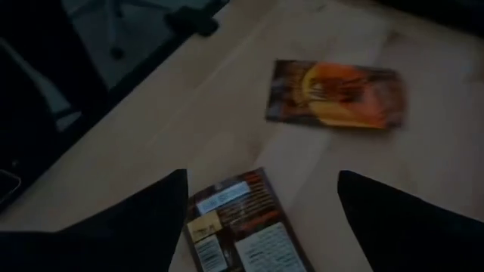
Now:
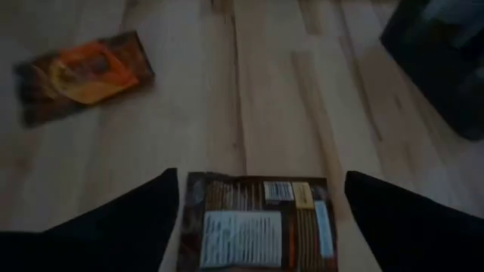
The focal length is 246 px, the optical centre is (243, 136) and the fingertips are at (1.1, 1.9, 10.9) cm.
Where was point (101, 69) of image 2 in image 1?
[351, 97]
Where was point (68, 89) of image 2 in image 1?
[312, 102]
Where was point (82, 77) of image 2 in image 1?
[329, 96]
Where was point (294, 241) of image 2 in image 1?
out of view
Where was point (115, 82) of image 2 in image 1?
[358, 115]
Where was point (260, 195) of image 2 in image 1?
out of view
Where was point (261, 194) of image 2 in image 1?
out of view
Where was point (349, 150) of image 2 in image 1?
out of view
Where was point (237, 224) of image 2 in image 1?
out of view
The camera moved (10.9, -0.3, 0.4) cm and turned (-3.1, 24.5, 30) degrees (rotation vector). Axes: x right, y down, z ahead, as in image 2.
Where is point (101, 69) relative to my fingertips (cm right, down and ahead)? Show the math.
Match in image 1: (351, 97)
Lens distortion: small
With the camera's turn undone = (351, 97) rotated by (3.1, -24.5, -30) degrees = (210, 67)
Shift in x = 210 - 101 = 109 px
Pixels from centre = 210 - 243 = -33 px
Depth = (focal length * move right - pixels from centre * move ahead) / shift = (246 * 10.9 - (-33) * 0.4) / 109 = (2681.4 - (-13.2)) / 109 = 2694.6 / 109 = 24.7 cm
Right of the camera: about -14.4 cm
Down from the camera: about -6.8 cm
From the fingertips = (right, down, depth) - fingertips = (-14.4, -6.8, 24.7) - (1.1, 1.9, 10.9) = (-15.5, -8.7, 13.8) cm
Would closing now pinch that exact spot? no
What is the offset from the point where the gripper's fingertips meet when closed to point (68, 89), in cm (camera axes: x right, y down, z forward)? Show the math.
Match in image 1: (312, 102)
Lens distortion: small
With the camera's turn undone = (312, 102) rotated by (3.1, -24.5, -30) degrees = (180, 86)
Shift in x = 180 - 68 = 112 px
Pixels from centre = 180 - 243 = -63 px
Depth = (focal length * move right - pixels from centre * move ahead) / shift = (246 * 10.9 - (-63) * 0.4) / 112 = (2681.4 - (-25.2)) / 112 = 2706.6 / 112 = 24.2 cm
Right of the camera: about -17.5 cm
Down from the camera: about -4.7 cm
From the fingertips = (right, down, depth) - fingertips = (-17.5, -4.7, 24.2) - (1.1, 1.9, 10.9) = (-18.6, -6.6, 13.3) cm
Would closing now pinch that exact spot? no
